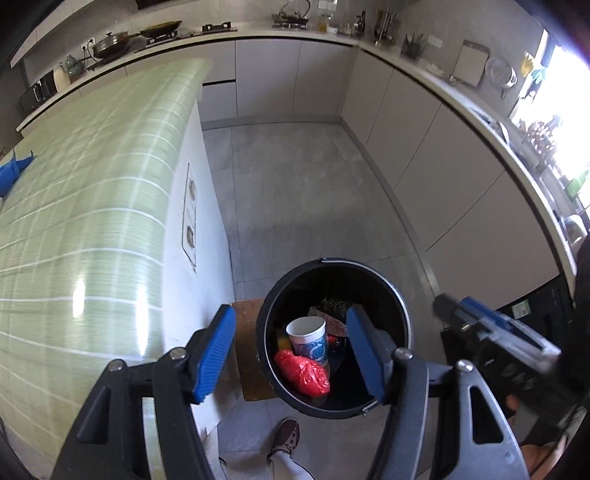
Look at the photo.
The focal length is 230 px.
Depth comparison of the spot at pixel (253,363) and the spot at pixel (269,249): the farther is the spot at pixel (269,249).
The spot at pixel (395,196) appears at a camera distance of 124.8 cm.
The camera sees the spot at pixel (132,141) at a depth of 16.8 cm.
